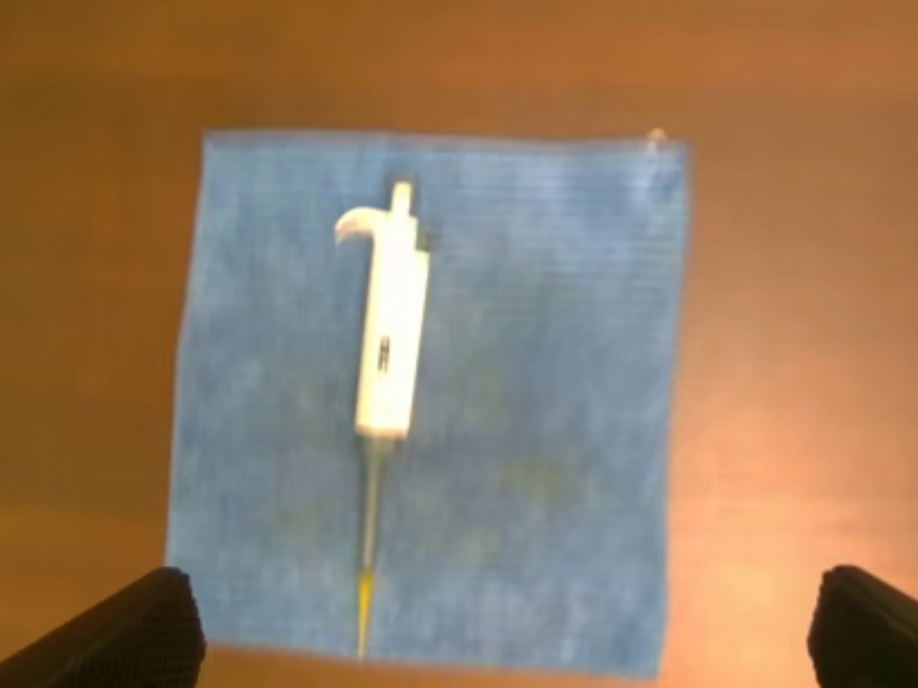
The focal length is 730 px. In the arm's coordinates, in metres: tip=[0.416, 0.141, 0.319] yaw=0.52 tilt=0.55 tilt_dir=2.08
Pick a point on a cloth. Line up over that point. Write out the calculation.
Cloth: pixel (525, 491)
Going straight down, the gripper lands at: (517, 452)
Gap right in the picture ≈ 0.005 m
Gap up in the picture ≈ -0.022 m
Picture right, in the arm's axes = (cos(yaw), sin(yaw)) = (cos(0.52), sin(0.52)) = (0.868, 0.497)
Picture up, in the arm's axes = (-sin(yaw), cos(yaw)) = (-0.497, 0.868)
Move = gap right × picture right + gap up × picture up = 0.005 × (0.868, 0.497) + (-0.022) × (-0.497, 0.868) = (0.015, -0.017) m
New position = tip + move = (0.416, 0.141) + (0.015, -0.017) = (0.431, 0.124) m
Length of the move = √(0.015² + (-0.017)²) = 0.023 m
Lined up to begin with (within 0.02 m)? 0.023 ≥ 0.02, so no
